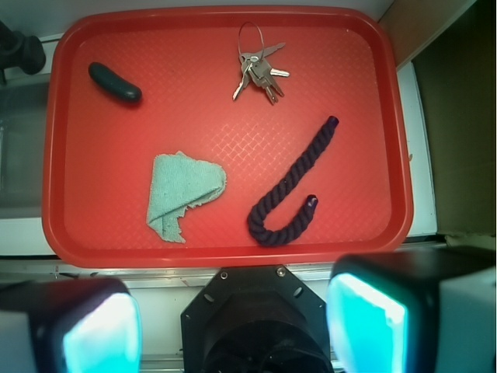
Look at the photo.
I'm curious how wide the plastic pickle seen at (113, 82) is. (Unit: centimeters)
The plastic pickle seen at (113, 82) is approximately 2.1 cm in width.
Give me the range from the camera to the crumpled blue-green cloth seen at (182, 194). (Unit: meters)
Looking through the camera, the crumpled blue-green cloth seen at (182, 194) is about 0.272 m away.
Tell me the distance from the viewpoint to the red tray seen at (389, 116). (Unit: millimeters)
From the viewpoint of this photo, the red tray seen at (389, 116) is 292 mm away.
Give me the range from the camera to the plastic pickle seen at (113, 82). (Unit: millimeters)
From where the picture was taken, the plastic pickle seen at (113, 82) is about 273 mm away.
